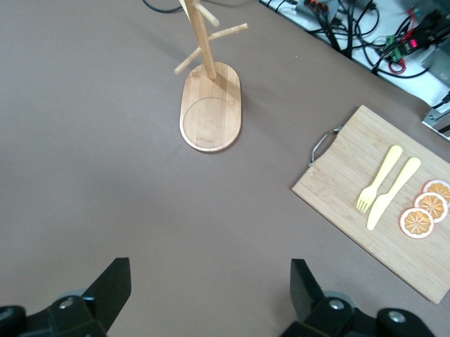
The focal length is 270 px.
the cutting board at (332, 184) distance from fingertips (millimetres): 443
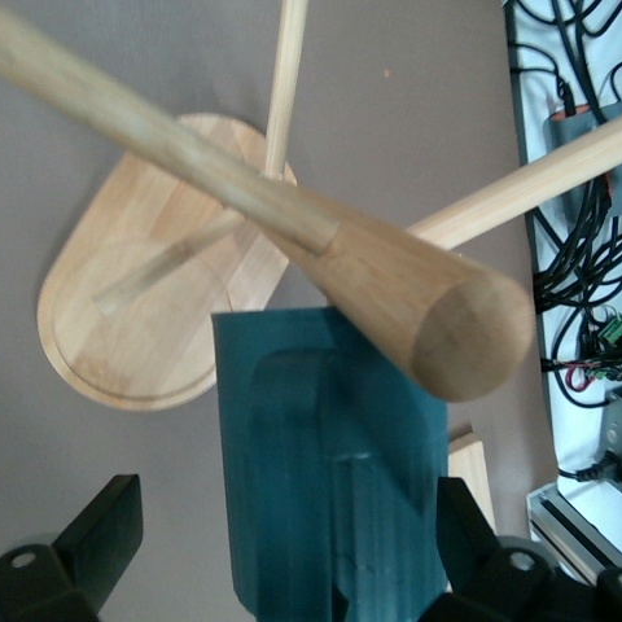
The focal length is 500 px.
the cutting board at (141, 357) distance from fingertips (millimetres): 229
